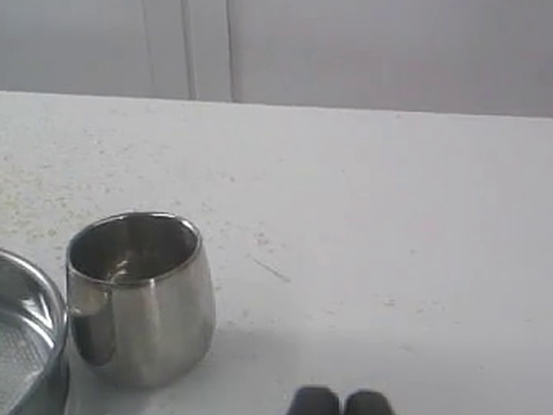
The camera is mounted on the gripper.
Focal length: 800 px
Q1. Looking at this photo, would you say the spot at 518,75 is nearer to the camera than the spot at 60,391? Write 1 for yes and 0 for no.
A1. 0

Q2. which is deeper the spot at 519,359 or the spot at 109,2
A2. Farther: the spot at 109,2

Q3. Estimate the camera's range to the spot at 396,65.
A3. The spot at 396,65 sits about 103.8 cm away.

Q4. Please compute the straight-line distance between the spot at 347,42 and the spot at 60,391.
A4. 72.0 cm or so.

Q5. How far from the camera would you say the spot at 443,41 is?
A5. It's roughly 100.6 cm from the lens.

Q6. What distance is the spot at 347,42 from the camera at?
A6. It's roughly 103.4 cm from the lens.

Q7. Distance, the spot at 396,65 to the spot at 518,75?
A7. 15.6 cm

